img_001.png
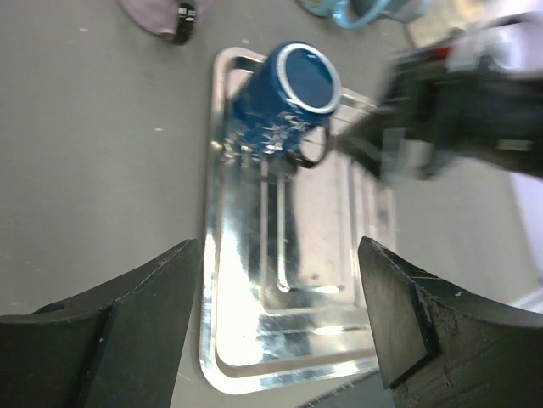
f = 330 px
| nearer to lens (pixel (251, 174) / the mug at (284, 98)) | the mug at (284, 98) |
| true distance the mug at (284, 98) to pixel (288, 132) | 1.7 inches |
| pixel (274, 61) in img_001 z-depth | 11.3 inches |
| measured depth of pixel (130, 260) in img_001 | 10.8 inches |
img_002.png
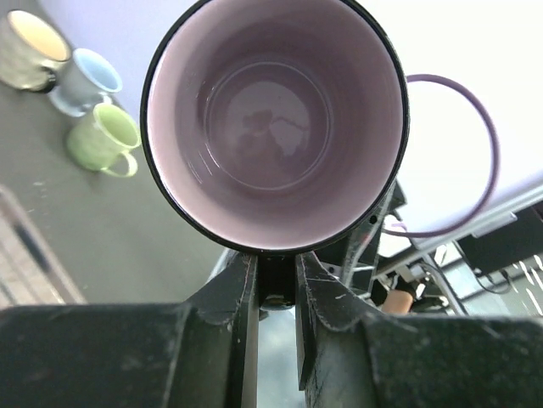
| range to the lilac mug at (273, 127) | 5.6 inches |
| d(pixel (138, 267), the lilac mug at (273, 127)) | 19.1 inches |
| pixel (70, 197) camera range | 20.0 inches |
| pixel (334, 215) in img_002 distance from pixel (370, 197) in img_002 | 0.6 inches |
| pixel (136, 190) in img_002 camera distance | 25.4 inches |
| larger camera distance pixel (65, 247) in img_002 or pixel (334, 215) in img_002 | pixel (65, 247) in img_002 |
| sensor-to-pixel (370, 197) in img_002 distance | 4.4 inches |
